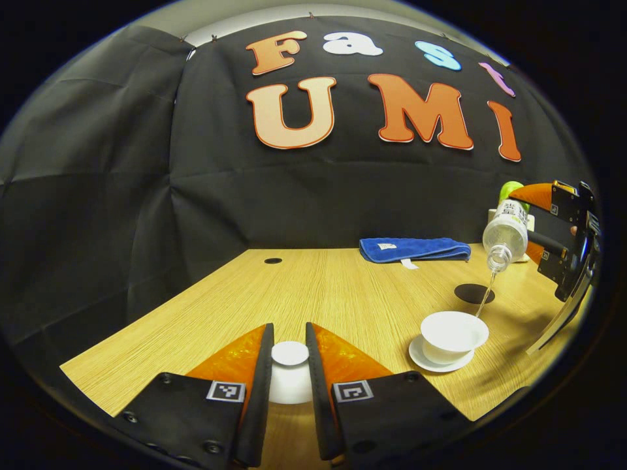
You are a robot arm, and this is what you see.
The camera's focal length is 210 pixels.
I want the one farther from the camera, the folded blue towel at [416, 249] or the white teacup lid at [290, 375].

The folded blue towel

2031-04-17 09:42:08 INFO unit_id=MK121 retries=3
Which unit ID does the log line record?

The log line records the unit ID MK121.

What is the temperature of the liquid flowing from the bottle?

Can't tell from the photo.

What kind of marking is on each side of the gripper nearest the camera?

Each side has a small square black-and-white marker, like a printed code tag.

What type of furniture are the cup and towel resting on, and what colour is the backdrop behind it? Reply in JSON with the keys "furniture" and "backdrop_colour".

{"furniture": "table", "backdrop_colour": "black"}

